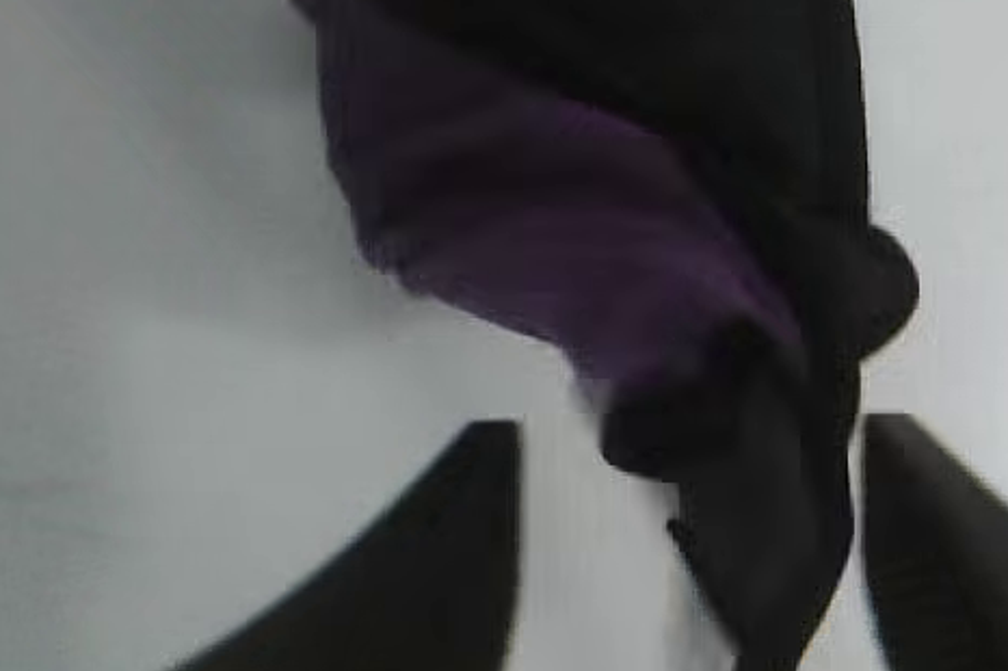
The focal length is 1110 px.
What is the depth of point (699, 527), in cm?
22.1
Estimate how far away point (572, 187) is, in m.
0.212
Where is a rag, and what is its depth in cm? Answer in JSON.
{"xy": [600, 111], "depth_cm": 21.3}
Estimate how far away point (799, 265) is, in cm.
21.5
